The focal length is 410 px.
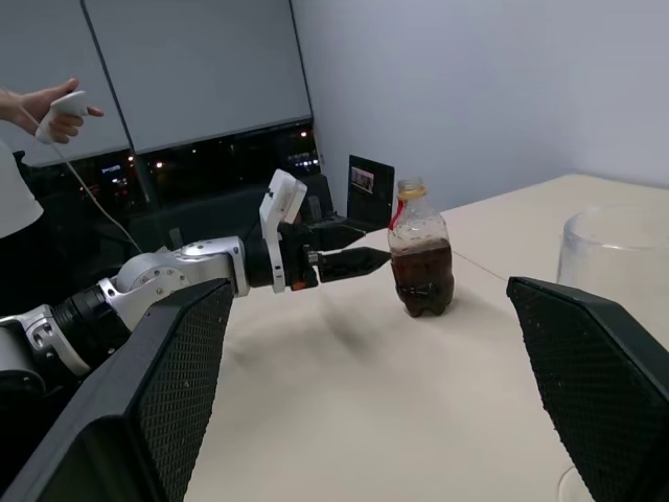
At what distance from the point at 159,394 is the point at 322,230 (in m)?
0.345

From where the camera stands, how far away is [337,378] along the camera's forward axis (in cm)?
37.8

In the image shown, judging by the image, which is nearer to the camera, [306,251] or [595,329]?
[595,329]

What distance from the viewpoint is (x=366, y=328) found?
1.473ft

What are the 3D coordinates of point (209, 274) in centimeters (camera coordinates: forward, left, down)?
(37.0, 10.7, 2.7)

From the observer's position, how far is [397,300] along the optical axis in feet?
1.633

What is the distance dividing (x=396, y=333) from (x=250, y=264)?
0.550 ft

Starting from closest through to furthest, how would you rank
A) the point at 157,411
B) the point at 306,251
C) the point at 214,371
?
the point at 157,411
the point at 214,371
the point at 306,251

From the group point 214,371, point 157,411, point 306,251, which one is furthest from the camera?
point 306,251

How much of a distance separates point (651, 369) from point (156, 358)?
74 millimetres

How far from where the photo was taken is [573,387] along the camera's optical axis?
3.03 inches

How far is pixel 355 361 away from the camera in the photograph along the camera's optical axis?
0.398 meters

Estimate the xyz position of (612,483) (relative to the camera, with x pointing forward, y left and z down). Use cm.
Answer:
(6.8, -4.6, 3.9)

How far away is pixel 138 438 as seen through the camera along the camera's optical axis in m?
0.057

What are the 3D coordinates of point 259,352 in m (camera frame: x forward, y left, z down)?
(0.437, 0.073, 0.114)

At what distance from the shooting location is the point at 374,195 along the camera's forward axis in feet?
3.231

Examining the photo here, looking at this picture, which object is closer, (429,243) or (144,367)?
(144,367)

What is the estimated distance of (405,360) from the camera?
38.9 centimetres

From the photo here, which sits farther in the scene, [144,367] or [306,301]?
[306,301]

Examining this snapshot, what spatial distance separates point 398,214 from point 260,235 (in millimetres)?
146

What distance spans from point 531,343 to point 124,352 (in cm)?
8.3

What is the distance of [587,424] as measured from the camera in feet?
0.239
